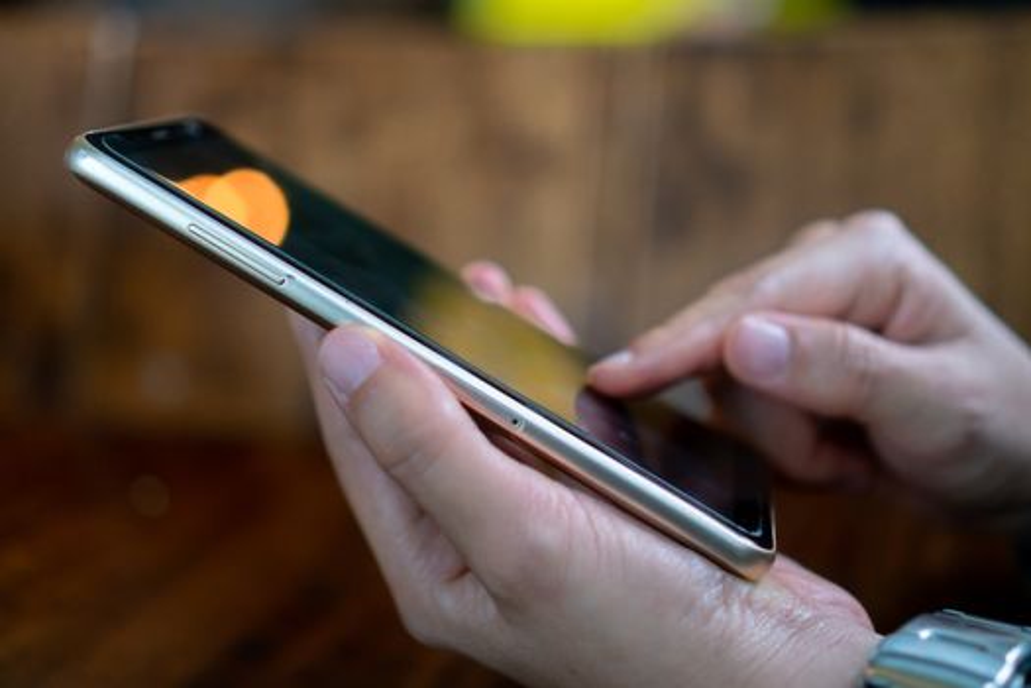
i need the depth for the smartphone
Estimated at 32.7 cm.
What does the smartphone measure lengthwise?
15.0 cm.
